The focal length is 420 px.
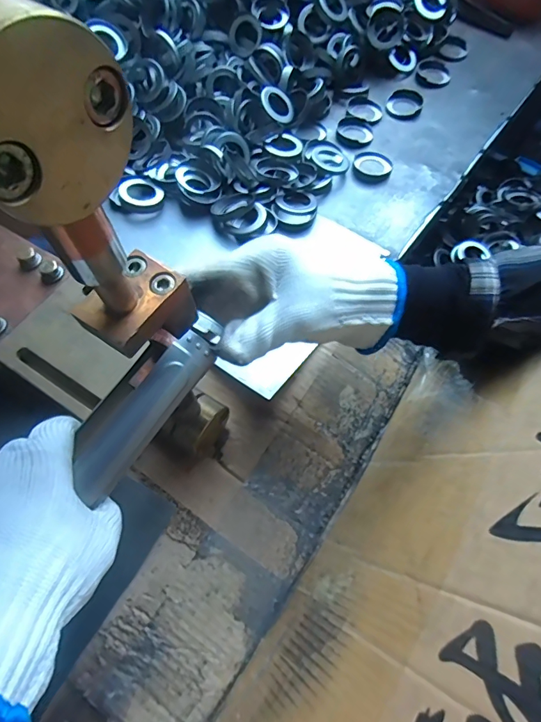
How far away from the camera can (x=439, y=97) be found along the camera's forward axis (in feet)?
2.088

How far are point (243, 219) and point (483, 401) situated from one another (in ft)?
1.096

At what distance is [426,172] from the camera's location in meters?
0.573

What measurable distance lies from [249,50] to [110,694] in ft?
2.498

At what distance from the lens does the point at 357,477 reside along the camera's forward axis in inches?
16.03

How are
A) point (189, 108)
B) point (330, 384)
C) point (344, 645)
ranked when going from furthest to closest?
point (189, 108) → point (330, 384) → point (344, 645)

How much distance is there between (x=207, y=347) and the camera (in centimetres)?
28.3

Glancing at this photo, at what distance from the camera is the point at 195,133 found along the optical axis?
1.798 ft

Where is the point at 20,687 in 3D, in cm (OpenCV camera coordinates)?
(-9.8, 12.8, 16.6)

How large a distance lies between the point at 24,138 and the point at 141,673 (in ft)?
1.191

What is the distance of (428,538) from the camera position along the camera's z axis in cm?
27.7

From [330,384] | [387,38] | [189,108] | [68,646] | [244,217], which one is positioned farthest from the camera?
[387,38]

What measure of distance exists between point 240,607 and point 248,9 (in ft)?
2.514

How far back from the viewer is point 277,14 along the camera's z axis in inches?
24.41

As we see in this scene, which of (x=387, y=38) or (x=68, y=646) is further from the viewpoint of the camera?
(x=387, y=38)

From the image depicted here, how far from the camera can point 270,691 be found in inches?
11.53

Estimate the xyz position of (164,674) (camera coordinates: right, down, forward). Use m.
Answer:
(-0.081, 0.239, 0.323)

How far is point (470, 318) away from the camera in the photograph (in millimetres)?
320

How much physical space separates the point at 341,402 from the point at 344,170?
0.324 metres

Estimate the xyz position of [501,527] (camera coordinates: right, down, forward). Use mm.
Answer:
(129, 93, 237)

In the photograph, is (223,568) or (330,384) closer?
(223,568)

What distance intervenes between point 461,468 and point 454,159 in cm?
47.3

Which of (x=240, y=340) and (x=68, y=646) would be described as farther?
(x=68, y=646)
